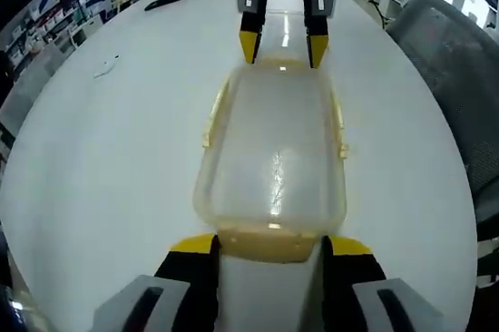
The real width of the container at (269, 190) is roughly 12 centimetres.
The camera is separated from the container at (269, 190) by 14 centimetres.
